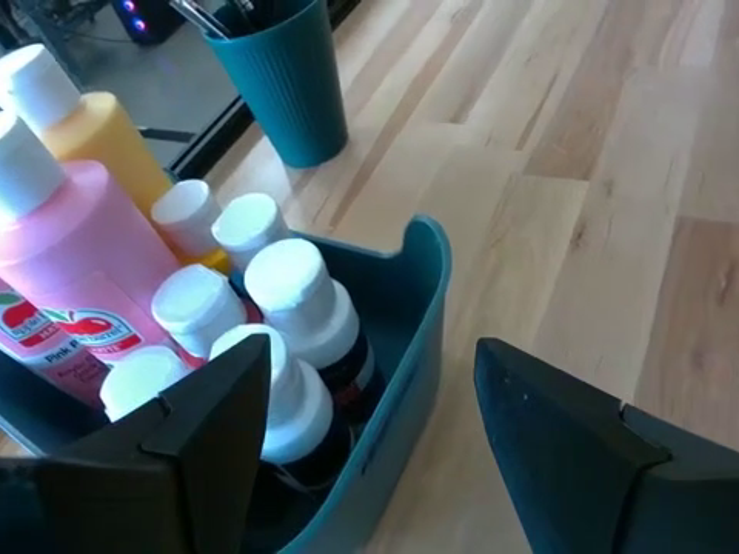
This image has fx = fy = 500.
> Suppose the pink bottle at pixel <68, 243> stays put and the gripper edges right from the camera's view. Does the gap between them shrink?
no
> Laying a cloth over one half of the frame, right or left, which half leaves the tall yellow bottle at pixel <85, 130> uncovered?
right
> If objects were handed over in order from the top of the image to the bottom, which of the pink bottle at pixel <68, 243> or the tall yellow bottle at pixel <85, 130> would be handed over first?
the tall yellow bottle
